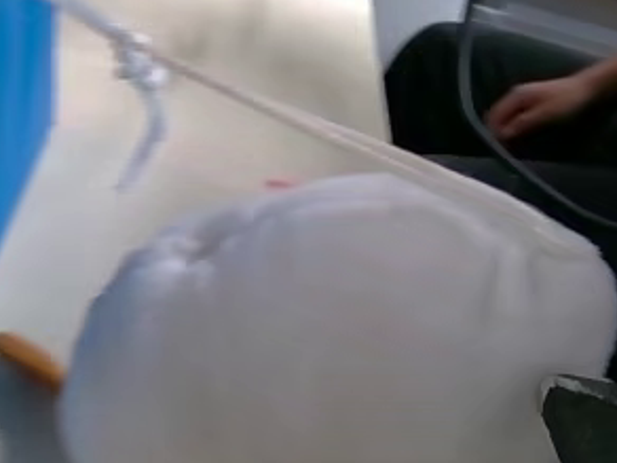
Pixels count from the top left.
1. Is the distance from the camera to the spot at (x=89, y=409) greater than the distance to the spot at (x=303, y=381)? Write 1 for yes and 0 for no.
1
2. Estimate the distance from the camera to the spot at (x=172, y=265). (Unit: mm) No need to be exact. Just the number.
120
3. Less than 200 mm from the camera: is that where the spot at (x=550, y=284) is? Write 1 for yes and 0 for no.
1
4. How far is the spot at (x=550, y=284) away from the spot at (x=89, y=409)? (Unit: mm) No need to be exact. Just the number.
73
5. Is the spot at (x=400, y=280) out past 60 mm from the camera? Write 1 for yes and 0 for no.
1
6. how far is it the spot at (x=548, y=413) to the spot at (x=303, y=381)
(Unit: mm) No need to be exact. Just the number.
30
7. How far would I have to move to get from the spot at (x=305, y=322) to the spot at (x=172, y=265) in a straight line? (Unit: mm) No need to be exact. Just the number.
27
